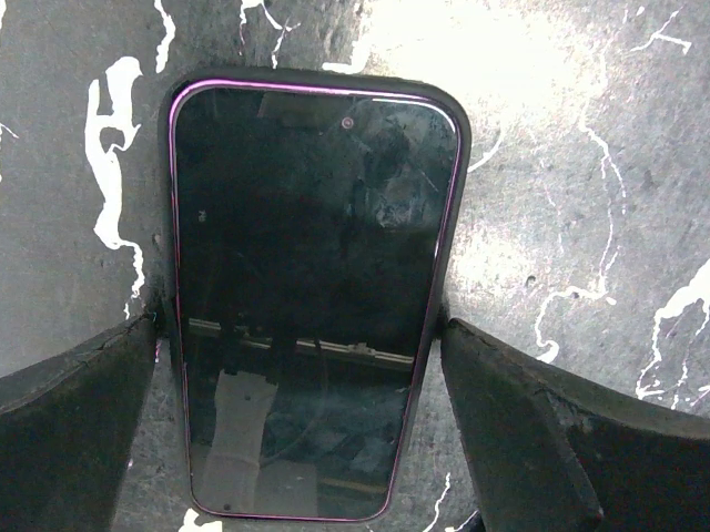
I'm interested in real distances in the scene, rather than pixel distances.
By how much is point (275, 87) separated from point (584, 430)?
0.093 metres

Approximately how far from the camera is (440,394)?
0.165 m

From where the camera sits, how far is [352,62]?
11.9 cm

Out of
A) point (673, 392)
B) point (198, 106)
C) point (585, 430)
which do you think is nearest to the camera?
point (585, 430)

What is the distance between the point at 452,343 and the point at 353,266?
1.50 inches

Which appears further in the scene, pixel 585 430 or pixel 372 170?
pixel 372 170

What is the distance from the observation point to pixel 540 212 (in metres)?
0.141

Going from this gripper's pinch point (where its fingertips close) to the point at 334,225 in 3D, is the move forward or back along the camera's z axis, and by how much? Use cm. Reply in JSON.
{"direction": "back", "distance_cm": 2.1}

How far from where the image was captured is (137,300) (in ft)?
0.459

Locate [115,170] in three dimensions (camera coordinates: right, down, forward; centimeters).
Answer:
(-6.4, -2.6, 12.3)

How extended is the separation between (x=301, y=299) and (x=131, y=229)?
0.172 ft

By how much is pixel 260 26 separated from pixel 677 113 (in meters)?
0.110

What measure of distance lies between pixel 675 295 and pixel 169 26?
0.164m

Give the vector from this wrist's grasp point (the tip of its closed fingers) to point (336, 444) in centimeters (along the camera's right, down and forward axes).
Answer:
(1.2, 4.0, 1.0)

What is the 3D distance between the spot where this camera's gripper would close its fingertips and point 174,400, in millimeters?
46

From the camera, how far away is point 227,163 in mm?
117

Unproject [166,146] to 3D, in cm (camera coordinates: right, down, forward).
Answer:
(-4.6, -2.9, 11.4)

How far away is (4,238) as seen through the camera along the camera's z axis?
0.128 m

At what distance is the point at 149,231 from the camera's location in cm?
13.1

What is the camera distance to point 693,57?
5.03 inches

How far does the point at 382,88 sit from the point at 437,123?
16mm

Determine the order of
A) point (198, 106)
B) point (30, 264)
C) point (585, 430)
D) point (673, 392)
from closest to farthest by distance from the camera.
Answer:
1. point (585, 430)
2. point (198, 106)
3. point (30, 264)
4. point (673, 392)

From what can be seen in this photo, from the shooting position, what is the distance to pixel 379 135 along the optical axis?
0.119 metres

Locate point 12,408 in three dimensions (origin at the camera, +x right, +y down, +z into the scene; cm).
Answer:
(-5.7, 2.4, 7.4)

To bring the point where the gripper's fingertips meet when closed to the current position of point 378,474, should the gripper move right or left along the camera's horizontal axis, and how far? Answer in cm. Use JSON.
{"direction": "right", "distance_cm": 2.6}

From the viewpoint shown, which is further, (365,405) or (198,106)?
(365,405)

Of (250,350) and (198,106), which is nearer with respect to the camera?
(198,106)
